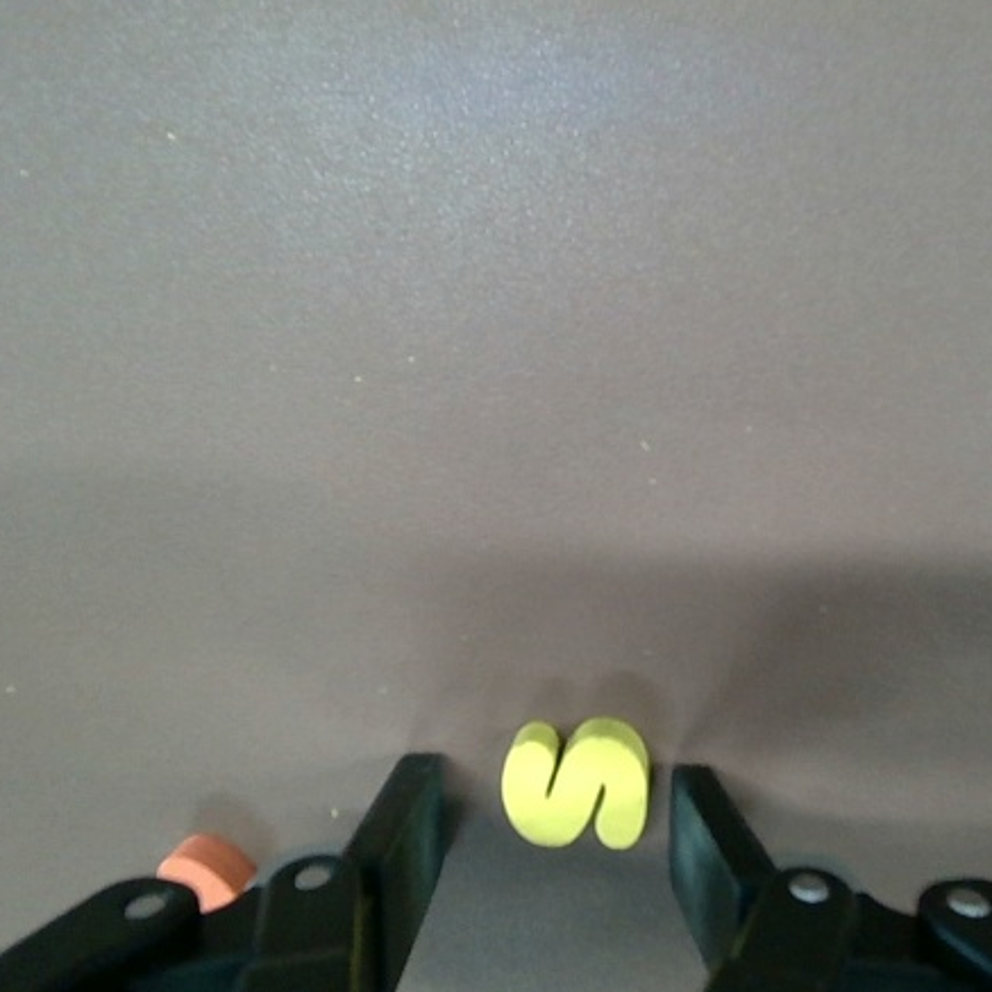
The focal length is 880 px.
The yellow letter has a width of 2.5 cm.
